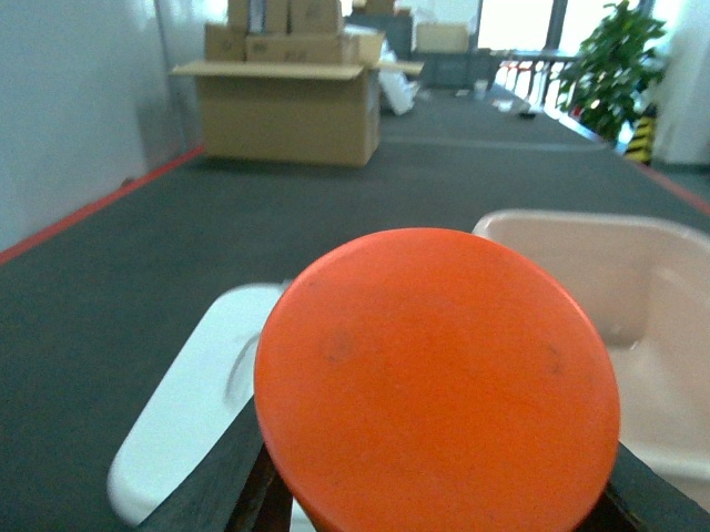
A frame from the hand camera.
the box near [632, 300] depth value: 19.2 in
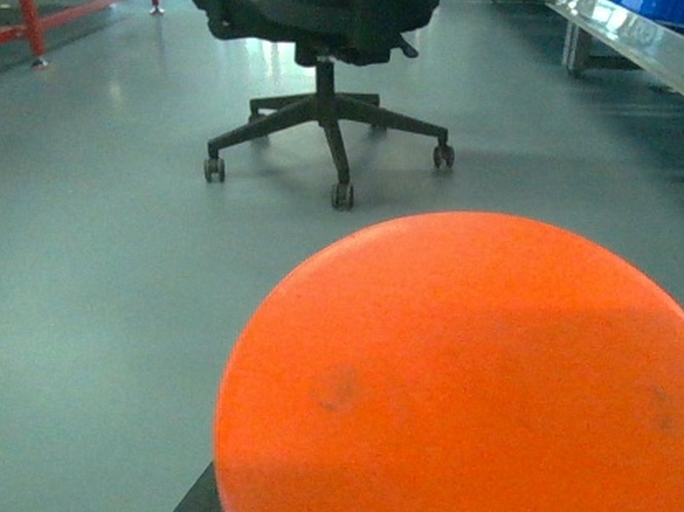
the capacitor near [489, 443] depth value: 2.4 in
